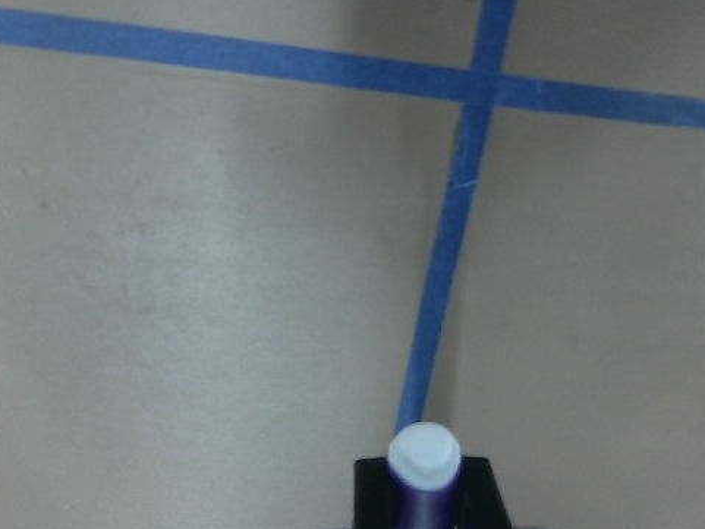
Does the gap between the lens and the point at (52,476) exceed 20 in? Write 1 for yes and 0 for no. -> 0
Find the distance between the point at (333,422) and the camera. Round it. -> I'd say 11 in.
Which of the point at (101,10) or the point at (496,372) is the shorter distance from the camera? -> That would be the point at (101,10).
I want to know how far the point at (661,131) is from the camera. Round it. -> Around 9 in.
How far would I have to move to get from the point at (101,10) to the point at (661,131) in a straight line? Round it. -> roughly 7 in
